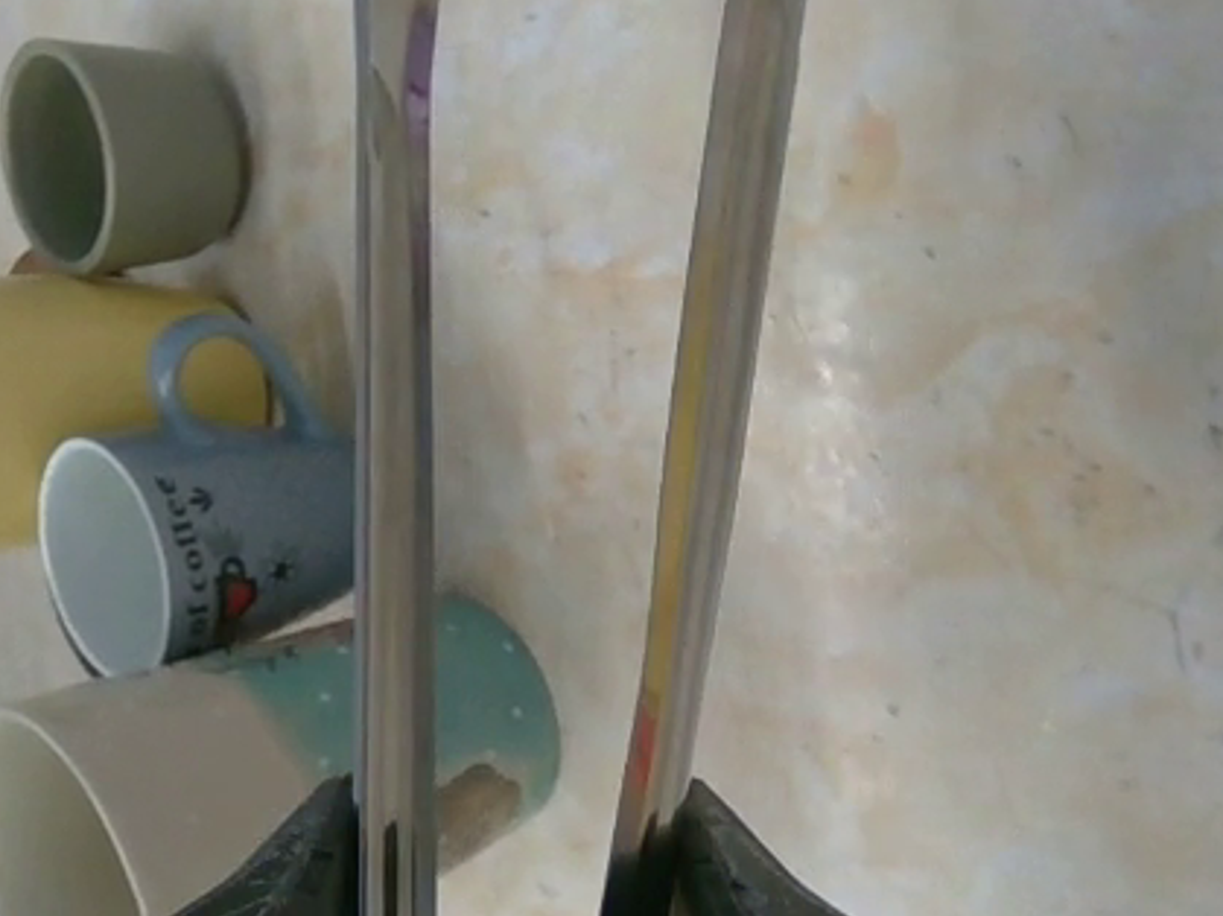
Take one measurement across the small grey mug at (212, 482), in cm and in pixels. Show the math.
Physical size ≈ 9.1 cm
Edge pixels: (43, 571), (325, 423)
Size in the image = √((325 - 43)² + (571 - 423)²) = 318 px
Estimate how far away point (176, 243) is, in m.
0.383
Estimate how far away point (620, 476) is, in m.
0.326
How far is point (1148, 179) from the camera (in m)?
0.223
